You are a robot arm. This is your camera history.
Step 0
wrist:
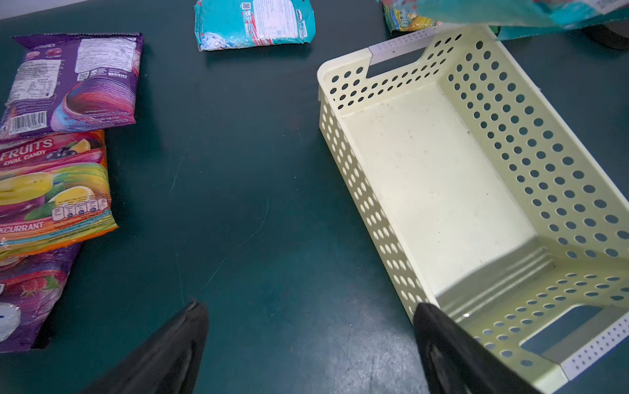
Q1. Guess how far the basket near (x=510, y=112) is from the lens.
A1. 238 mm

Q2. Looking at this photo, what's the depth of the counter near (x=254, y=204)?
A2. 256 mm

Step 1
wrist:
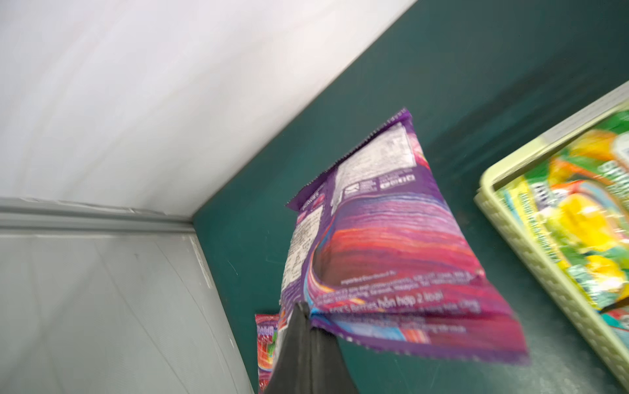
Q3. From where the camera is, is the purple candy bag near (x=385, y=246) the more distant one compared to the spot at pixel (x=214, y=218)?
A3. no

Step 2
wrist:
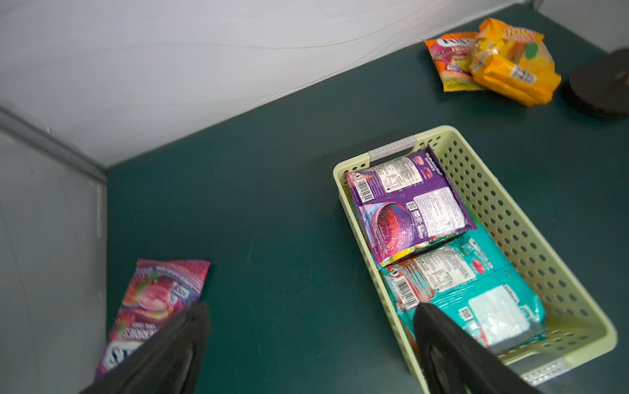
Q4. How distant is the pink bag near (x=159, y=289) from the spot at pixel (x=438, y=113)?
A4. 596 mm

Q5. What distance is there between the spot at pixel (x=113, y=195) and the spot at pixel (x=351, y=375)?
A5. 554 mm

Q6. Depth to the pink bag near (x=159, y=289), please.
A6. 346 mm

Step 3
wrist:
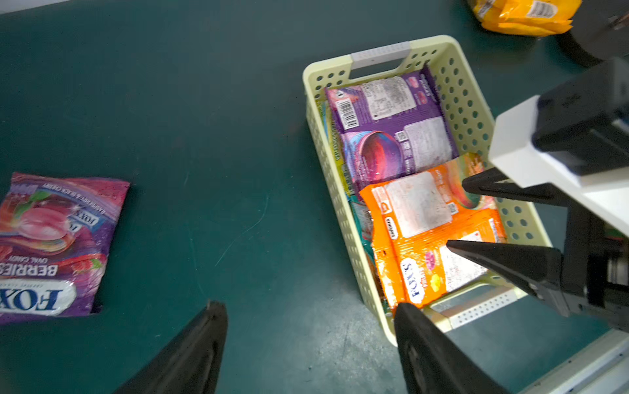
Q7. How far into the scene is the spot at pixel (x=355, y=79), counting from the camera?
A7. 282 mm

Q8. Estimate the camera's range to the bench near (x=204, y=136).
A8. 310 mm

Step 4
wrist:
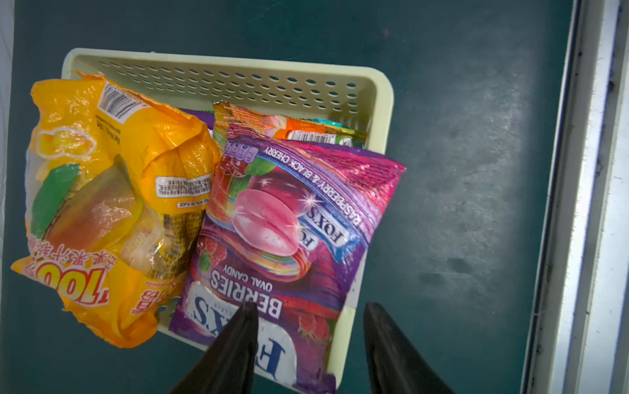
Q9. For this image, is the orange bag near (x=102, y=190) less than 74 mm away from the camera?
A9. no

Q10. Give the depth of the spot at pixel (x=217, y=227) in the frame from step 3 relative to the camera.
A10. 289 mm

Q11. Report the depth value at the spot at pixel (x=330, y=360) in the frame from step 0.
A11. 217 mm

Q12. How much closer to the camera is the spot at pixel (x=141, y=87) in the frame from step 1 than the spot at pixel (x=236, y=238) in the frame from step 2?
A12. 134 mm

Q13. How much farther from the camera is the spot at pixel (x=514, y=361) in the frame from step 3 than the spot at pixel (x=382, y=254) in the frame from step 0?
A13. 66 mm

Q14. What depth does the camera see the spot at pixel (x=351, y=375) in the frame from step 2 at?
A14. 299 mm

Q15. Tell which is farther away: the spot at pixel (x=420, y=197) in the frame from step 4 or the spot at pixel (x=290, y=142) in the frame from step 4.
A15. the spot at pixel (x=420, y=197) in the frame from step 4

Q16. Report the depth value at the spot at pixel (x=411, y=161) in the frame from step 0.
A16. 279 mm

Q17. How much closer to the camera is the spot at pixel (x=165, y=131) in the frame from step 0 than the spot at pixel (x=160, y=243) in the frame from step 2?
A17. 135 mm

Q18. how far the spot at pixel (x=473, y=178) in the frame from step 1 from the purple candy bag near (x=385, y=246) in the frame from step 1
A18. 285 mm

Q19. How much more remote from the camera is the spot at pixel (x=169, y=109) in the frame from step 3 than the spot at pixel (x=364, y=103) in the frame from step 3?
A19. 44 mm

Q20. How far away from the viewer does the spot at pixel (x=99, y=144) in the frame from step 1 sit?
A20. 287 mm

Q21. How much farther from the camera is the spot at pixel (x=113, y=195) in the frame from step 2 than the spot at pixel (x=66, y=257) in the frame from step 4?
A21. 320 mm

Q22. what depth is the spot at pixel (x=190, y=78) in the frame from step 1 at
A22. 283 mm

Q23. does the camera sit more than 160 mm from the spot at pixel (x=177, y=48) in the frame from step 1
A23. yes

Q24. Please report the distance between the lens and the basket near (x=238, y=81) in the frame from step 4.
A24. 176 mm

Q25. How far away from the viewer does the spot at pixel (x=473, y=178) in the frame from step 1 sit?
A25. 293 mm

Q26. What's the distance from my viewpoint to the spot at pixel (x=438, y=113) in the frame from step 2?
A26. 460 mm

